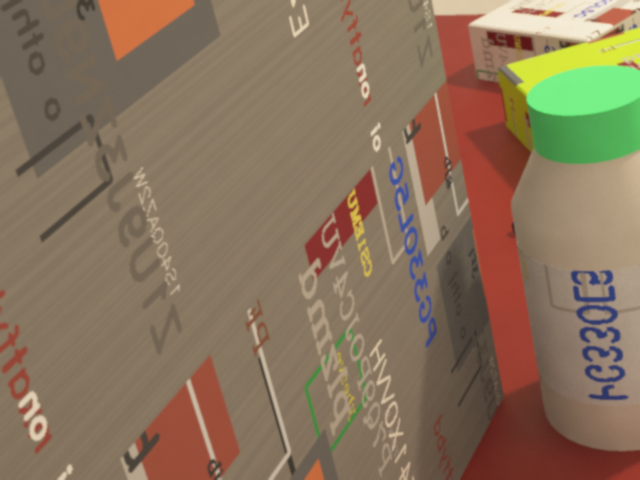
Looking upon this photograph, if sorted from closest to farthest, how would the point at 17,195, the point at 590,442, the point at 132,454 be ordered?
the point at 17,195 → the point at 132,454 → the point at 590,442

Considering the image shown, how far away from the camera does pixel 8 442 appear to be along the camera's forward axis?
0.182 meters

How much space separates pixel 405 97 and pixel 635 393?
0.099m

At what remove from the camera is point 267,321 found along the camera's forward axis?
0.806 ft

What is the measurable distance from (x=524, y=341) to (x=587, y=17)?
210mm

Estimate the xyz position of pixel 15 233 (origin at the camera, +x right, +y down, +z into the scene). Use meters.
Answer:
(-0.044, -0.001, 0.182)

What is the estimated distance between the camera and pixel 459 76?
59.5 centimetres

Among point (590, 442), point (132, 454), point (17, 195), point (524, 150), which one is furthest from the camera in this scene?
point (524, 150)

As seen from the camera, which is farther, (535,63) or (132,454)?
(535,63)

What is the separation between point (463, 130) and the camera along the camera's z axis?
1.769 ft

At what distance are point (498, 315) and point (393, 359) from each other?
115mm

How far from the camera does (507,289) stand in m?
0.419

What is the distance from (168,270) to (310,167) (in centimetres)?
5.3

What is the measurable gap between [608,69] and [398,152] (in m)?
0.063

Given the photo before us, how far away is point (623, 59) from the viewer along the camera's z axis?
49.7 centimetres

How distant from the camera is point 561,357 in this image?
329 millimetres

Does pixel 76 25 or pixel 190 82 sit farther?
pixel 190 82

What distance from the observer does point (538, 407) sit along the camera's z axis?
1.178ft

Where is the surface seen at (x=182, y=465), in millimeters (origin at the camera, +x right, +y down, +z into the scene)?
(-24, 40, 222)

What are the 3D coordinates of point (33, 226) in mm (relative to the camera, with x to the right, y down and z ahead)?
(-42, -2, 185)

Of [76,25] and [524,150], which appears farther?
[524,150]

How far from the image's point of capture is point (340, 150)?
0.271m

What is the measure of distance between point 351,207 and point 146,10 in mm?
83
